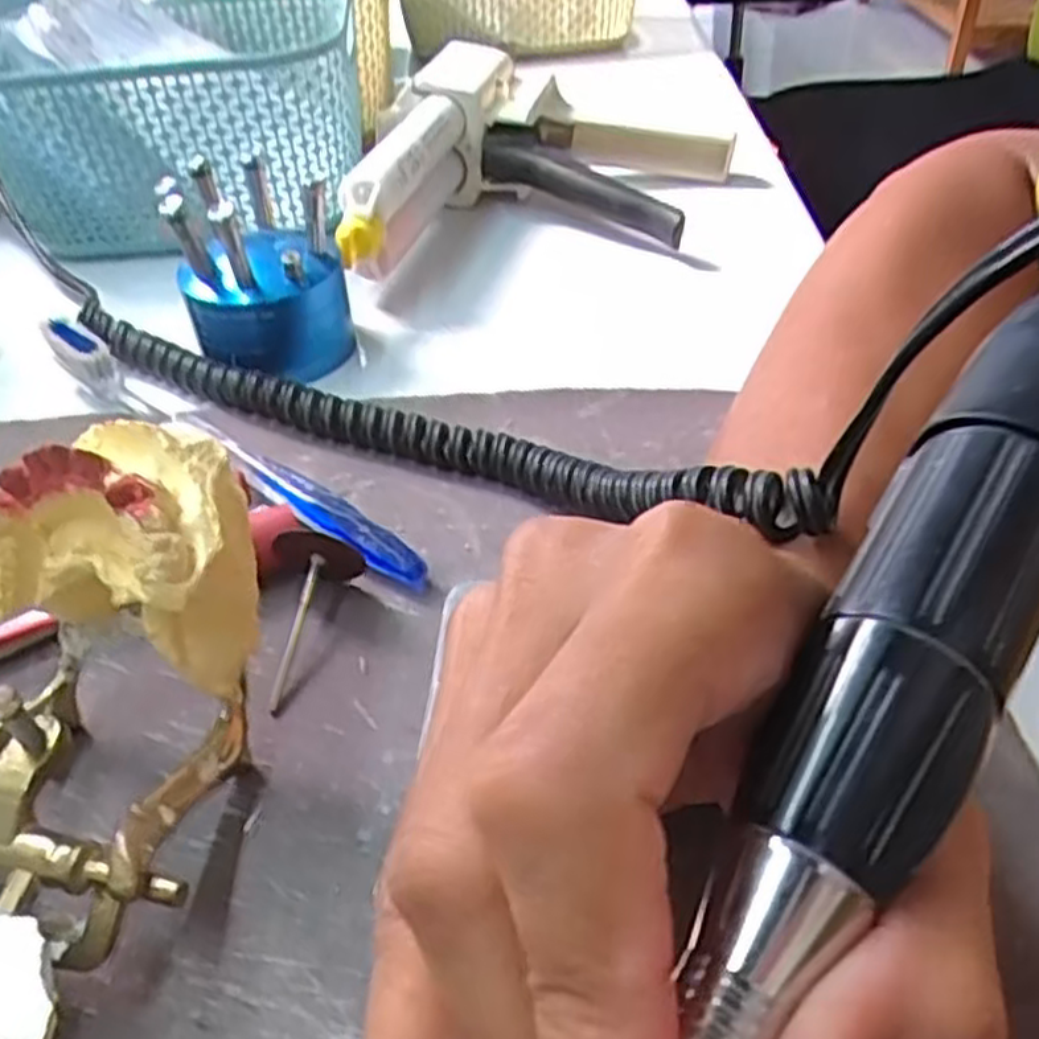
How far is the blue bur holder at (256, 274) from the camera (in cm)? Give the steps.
Edges: (252, 153), (302, 382)
Physical size across the view: about 8.6 cm
Size in the image = sqrt((302 - 252)^2 + (382 - 153)^2) = 234 px
Focal length: about 960 px
Depth = focal length * physical size / size in the image = 960 * 8.6 / 234 = 35.3 cm
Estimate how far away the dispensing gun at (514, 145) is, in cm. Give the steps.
Edges: (342, 180), (734, 140)
Physical size across the view: about 17.7 cm
Size in the image = sqrt((734 - 342)^2 + (180 - 140)^2) = 394 px
Depth = focal length * physical size / size in the image = 960 * 17.7 / 394 = 43.1 cm
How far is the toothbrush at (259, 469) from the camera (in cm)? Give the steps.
Edges: (41, 323), (427, 578)
Physical size across the view: about 14.7 cm
Size in the image = sqrt((427 - 41)^2 + (578 - 323)^2) = 463 px
Depth = focal length * physical size / size in the image = 960 * 14.7 / 463 = 30.5 cm
